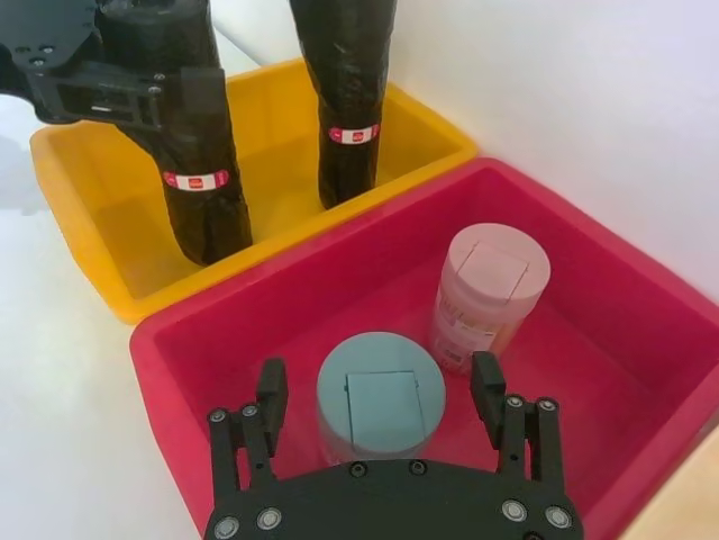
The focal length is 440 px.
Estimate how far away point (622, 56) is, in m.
0.209
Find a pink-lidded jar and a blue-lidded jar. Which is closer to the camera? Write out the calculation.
Pink-lidded jar: pixel (489, 287), depth: about 20.1 cm
Blue-lidded jar: pixel (381, 406), depth: about 16.0 cm
Depths: 16.0 < 20.1
Answer: blue-lidded jar
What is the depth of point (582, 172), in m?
0.251
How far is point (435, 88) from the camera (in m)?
0.311
